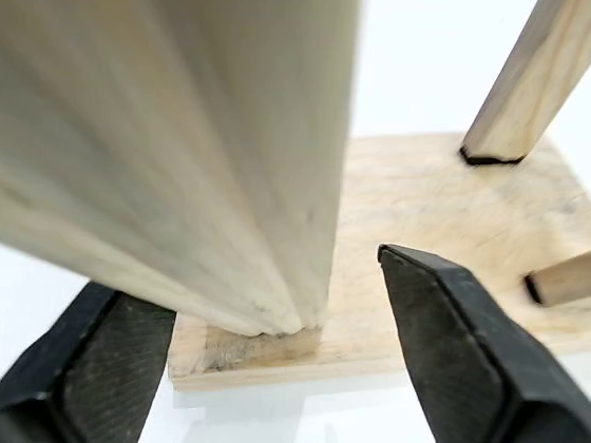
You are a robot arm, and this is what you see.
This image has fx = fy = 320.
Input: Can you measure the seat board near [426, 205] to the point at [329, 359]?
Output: My estimate is 0.10 meters.
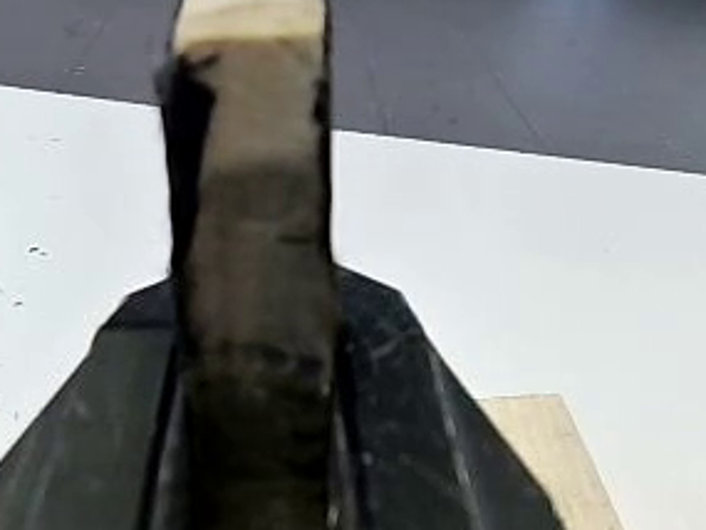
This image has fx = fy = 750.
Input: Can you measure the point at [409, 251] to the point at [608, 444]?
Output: My estimate is 0.11 meters.
